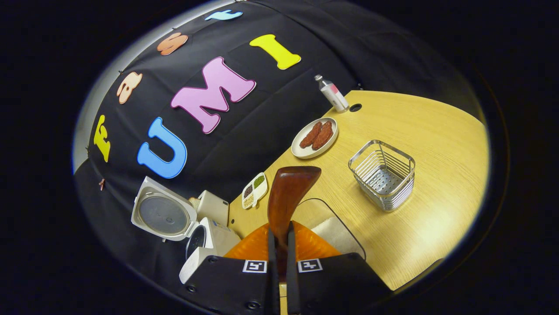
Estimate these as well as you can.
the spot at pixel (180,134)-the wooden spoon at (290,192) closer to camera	the wooden spoon at (290,192)
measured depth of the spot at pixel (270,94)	60.5 centimetres
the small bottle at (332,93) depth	42.8 centimetres
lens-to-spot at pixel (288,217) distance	10.1 centimetres
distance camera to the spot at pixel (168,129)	53.3 centimetres
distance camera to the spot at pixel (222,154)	67.0 centimetres
